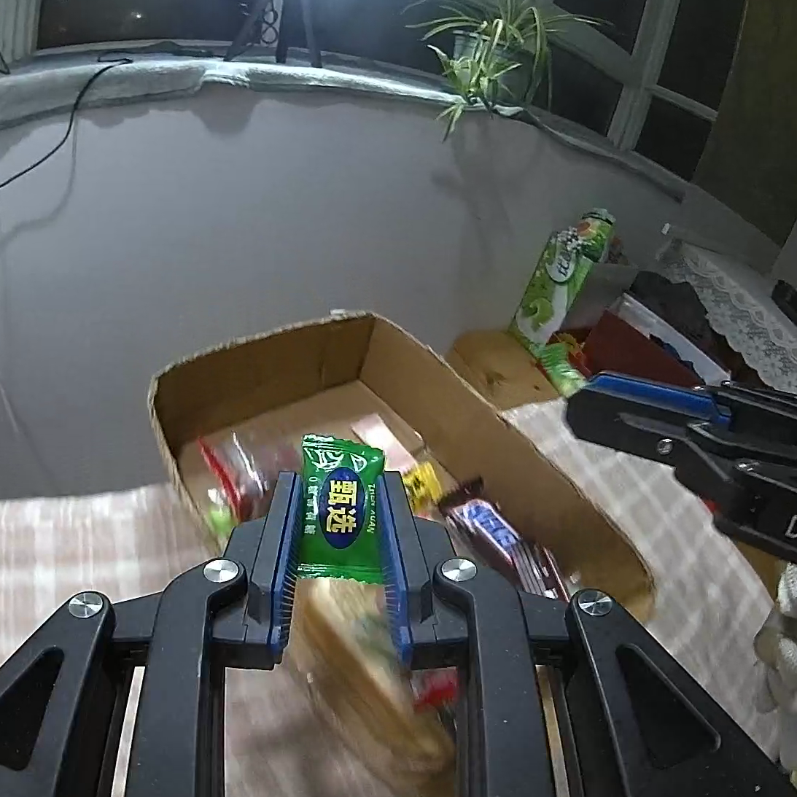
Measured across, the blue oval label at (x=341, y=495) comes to 1.2 centimetres.
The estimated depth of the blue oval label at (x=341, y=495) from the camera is 10.9 centimetres.
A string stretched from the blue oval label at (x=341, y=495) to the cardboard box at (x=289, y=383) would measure 18.8 centimetres.
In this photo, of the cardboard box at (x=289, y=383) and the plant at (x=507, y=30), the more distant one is the plant.
